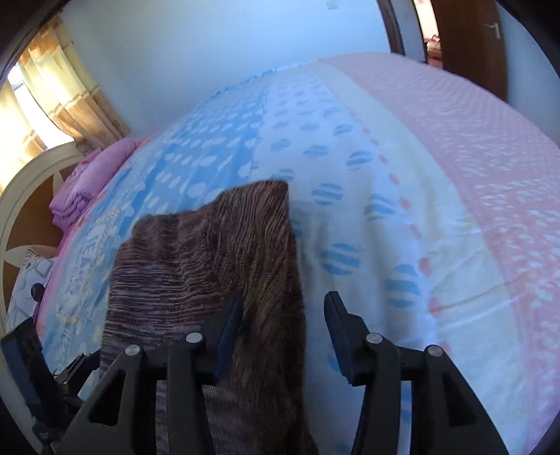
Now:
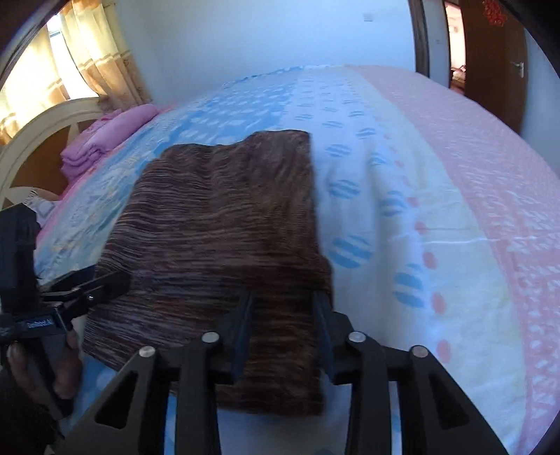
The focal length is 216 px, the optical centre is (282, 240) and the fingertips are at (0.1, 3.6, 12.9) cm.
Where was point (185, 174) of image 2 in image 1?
[152, 267]
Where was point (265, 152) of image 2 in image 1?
[232, 231]
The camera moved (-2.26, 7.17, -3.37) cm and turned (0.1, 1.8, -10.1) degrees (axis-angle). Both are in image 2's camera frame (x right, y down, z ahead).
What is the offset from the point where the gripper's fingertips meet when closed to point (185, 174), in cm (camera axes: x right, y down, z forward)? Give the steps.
Match in image 1: (152, 267)
Lens distortion: too large to triangulate
Depth: about 19.9 cm
Right of the camera: about -10.0 cm
Down from the camera: about -6.8 cm
From the fingertips = (right, down, depth) - fingertips = (-10.0, -6.8, 19.9) - (0.1, 3.6, 12.9) = (-10.1, -10.4, 7.0) cm
Between the fingers? no
